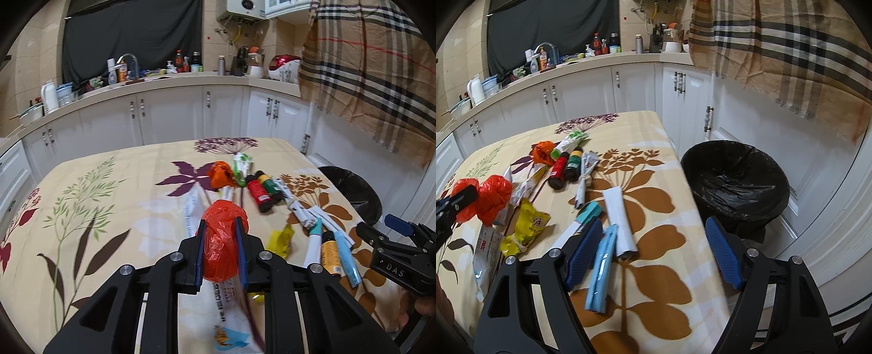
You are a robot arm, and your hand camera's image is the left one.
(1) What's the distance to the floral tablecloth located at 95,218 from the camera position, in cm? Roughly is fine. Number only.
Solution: 21
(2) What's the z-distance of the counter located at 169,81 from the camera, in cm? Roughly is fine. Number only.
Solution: 86
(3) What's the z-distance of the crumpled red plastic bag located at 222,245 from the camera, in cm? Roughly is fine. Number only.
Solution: 9
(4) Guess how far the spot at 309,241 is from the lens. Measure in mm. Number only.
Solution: 183
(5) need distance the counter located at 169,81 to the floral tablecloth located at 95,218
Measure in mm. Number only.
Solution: 953
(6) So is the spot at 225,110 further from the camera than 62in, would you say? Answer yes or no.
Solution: No.
